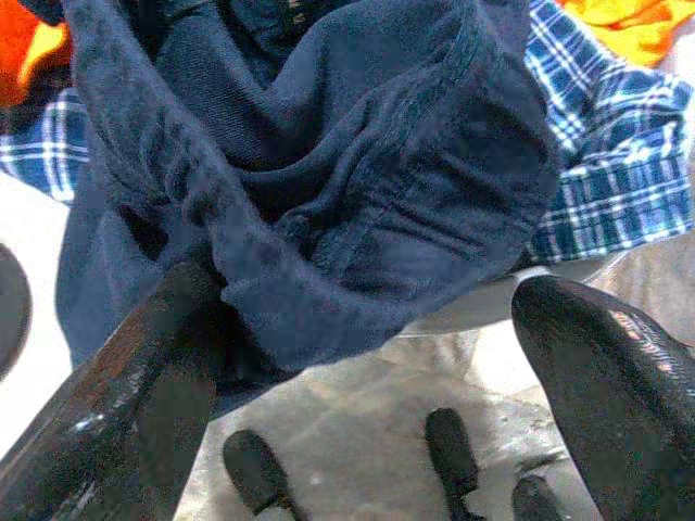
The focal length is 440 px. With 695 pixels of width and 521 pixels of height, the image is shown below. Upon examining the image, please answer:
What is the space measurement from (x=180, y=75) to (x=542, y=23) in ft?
0.730

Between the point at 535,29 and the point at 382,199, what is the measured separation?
0.677 ft

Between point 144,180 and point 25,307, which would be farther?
point 25,307

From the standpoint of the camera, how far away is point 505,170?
110 mm

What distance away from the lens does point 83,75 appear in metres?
0.084

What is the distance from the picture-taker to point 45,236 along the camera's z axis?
698 millimetres

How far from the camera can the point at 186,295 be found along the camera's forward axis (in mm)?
74

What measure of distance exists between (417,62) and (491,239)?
49 millimetres

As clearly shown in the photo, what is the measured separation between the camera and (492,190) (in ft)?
0.360

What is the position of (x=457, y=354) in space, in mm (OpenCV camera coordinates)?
(184, 161, 752)

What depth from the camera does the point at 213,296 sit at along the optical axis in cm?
7.9

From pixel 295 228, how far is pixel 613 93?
17.2cm

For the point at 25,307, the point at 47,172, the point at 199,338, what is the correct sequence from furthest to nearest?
the point at 25,307, the point at 47,172, the point at 199,338

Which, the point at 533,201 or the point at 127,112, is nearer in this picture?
the point at 127,112

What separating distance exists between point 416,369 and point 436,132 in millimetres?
671

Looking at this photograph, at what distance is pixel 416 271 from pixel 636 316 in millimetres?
44

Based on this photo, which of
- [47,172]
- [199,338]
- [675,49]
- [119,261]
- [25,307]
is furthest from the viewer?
[25,307]

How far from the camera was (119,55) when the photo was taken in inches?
3.24

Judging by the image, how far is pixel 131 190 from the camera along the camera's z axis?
0.102m

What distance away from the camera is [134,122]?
8.4 cm

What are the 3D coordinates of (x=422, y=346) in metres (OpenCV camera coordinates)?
(0.122, 0.146, 0.745)

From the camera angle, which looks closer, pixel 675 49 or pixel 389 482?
pixel 675 49

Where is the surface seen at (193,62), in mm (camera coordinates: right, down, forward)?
(-37, -46, 101)
